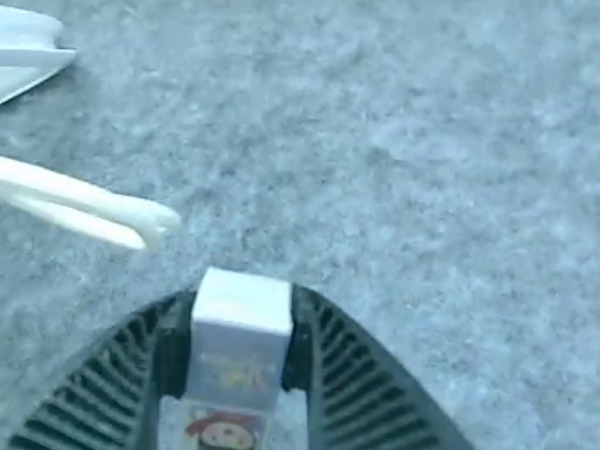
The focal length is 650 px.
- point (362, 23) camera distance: 22.1 centimetres
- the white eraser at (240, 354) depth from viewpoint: 11.5 centimetres
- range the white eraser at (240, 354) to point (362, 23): 14.3 centimetres
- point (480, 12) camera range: 20.5 centimetres
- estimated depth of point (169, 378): 11.3 centimetres
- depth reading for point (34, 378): 22.6 centimetres
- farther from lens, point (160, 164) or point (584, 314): point (160, 164)
